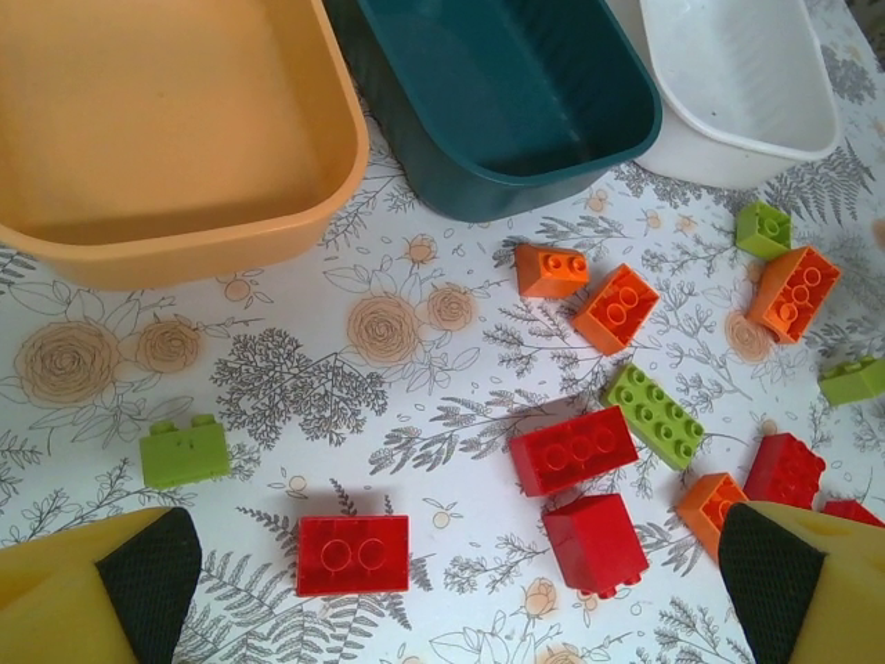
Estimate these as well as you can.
- For a 18 mm opening, is the orange lego seen at (616,311) narrow enough? Answer yes or no.
- no
- teleop here, will the red lego seen at (349,554) fit between the pads at 60 mm open? Answer yes or no.
- yes
- Determine the length of the red lego seen at (349,554).
- 47 mm end to end.
- In this picture, how far from the camera is the green lego seen at (658,421)?
- Around 320 mm.
- Camera-to-red lego seen at (349,554) range?
- That's 233 mm.
